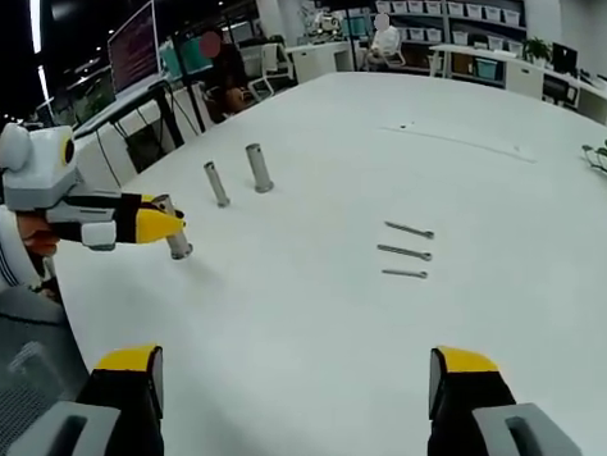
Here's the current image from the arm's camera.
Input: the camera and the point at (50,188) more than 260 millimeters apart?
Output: No
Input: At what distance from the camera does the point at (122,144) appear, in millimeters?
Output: 1525 millimeters.
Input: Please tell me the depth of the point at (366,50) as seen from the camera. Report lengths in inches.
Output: Looks like 129.8 inches.
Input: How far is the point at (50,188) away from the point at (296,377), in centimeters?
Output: Looks like 24.1 centimeters.
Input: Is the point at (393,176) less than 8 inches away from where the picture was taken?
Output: No
